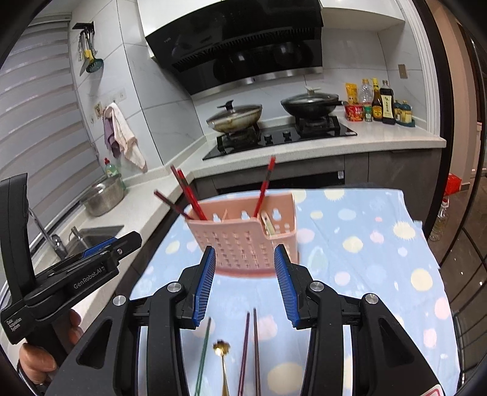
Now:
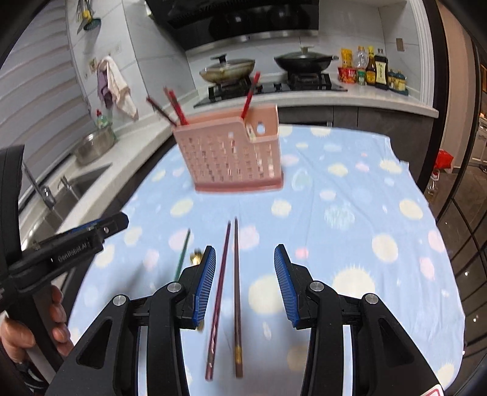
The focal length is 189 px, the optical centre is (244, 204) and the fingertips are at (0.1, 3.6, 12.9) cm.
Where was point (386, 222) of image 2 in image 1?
[396, 302]
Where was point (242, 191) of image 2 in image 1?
[259, 276]
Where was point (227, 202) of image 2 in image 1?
[245, 288]
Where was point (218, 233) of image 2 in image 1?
[238, 322]
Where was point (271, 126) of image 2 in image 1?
[288, 212]
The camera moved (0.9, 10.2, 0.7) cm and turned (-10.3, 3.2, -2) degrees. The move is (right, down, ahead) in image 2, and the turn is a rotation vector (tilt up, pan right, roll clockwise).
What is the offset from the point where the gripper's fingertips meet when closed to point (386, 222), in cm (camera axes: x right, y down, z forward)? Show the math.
Same point in image 1: (396, 302)
Lens distortion: too large to triangulate
Estimated depth ≈ 24.5 cm
Right of the camera ≈ 23.2 cm
Down from the camera ≈ 2.9 cm
Offset = (right, down, depth) − fingertips = (23.2, 2.9, 24.5) − (0.1, 3.6, 12.9) = (23.1, -0.7, 11.6) cm
Between the fingers? no
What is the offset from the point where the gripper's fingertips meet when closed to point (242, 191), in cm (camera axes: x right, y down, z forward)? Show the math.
Same point in image 1: (259, 276)
Lens distortion: too large to triangulate
Estimated depth ≈ 36.6 cm
Right of the camera = (x − centre x) × depth ÷ focal length = (242 − 244) × 36.6 ÷ 189 = -0.4 cm
Down from the camera = (y − centre y) × depth ÷ focal length = (191 − 204) × 36.6 ÷ 189 = -2.5 cm
Offset = (right, down, depth) − fingertips = (-0.4, -2.5, 36.6) − (0.1, 3.6, 12.9) = (-0.5, -6.1, 23.7) cm
Between the fingers? no
